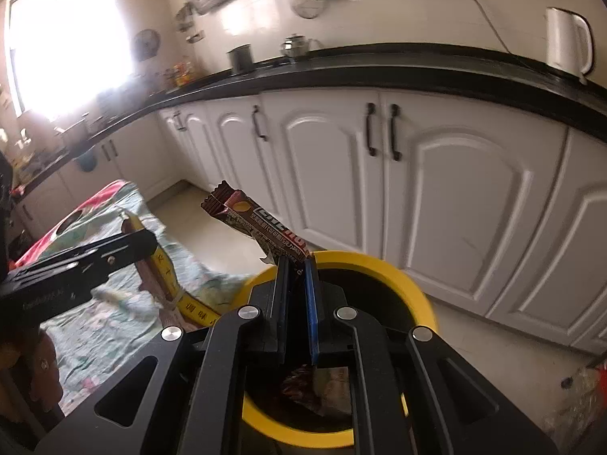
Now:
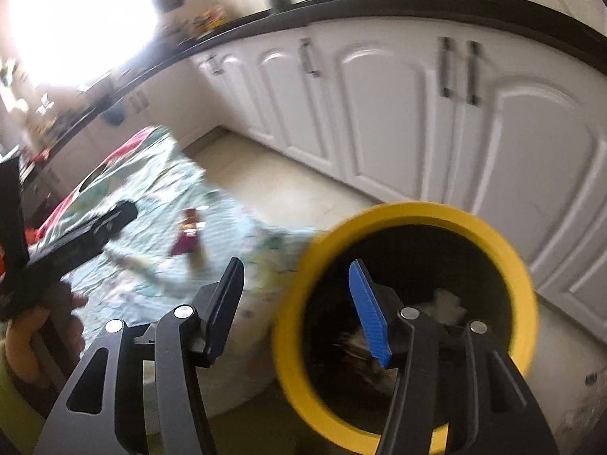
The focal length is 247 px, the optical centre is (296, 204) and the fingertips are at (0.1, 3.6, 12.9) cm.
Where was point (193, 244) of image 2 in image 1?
[157, 282]
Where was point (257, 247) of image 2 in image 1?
[201, 286]
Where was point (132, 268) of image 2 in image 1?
[109, 301]
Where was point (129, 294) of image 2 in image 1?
[106, 320]
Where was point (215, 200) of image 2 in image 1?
[173, 251]
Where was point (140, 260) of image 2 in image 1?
[115, 294]
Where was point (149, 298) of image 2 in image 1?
[123, 322]
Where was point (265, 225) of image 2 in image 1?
[210, 271]
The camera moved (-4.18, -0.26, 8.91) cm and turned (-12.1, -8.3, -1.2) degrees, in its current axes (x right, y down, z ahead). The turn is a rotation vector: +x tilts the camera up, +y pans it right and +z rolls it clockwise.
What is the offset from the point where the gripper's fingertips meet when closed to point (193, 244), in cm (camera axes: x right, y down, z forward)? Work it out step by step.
In image 1: (157, 282)
Lens distortion: too large to triangulate
Estimated depth ≈ 23.6 cm
Right of the camera ≈ -10.6 cm
Down from the camera ≈ 4.1 cm
From the fingertips = (right, down, depth) - fingertips = (-10.6, 4.1, 23.6) - (0.1, 3.6, 12.9) = (-10.7, 0.5, 10.7) cm
Would closing now pinch that exact spot? no
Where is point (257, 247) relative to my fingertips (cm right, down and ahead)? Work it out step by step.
In image 1: (201, 286)
Lens distortion: too large to triangulate
Estimated depth ≈ 23.2 cm
Right of the camera ≈ -3.7 cm
Down from the camera ≈ 4.2 cm
From the fingertips = (right, down, depth) - fingertips = (-3.7, 4.2, 23.2) - (0.1, 3.6, 12.9) = (-3.8, 0.6, 10.3) cm
Would closing now pinch that exact spot? no
